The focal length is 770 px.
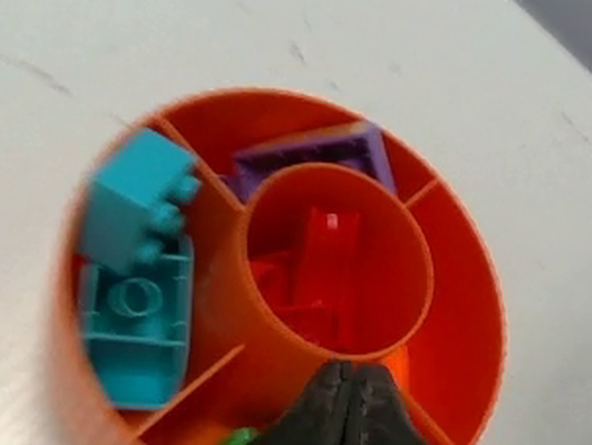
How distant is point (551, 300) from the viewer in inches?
16.00

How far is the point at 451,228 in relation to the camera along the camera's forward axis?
11.26 inches

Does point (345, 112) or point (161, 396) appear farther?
point (345, 112)

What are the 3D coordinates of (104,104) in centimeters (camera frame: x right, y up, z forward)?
(-8.3, 5.1, 35.7)

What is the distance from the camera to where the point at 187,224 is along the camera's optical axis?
26.2 cm

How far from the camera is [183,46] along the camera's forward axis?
0.388m

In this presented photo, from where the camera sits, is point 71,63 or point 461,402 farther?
point 71,63

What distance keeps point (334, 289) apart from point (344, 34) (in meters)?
0.224

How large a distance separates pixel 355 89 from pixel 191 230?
0.186 metres

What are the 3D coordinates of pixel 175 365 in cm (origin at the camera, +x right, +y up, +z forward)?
(-3.8, -4.6, 24.7)

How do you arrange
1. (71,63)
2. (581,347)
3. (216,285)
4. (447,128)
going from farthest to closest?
(447,128)
(581,347)
(71,63)
(216,285)

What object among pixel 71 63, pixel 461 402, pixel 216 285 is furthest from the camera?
pixel 71 63

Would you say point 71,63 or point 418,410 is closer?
point 418,410

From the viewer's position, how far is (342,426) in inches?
4.15

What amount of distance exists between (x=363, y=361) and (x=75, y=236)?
0.300ft

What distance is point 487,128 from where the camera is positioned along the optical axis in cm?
44.5

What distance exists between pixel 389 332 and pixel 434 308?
0.067 m

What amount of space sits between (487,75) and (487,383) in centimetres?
25.6

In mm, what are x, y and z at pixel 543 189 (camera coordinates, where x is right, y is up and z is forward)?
(146, 20, 442)

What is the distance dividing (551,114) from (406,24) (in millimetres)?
107

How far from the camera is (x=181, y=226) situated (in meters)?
0.255

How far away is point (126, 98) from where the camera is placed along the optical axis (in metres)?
0.362

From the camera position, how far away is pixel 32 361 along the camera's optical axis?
11.61 inches
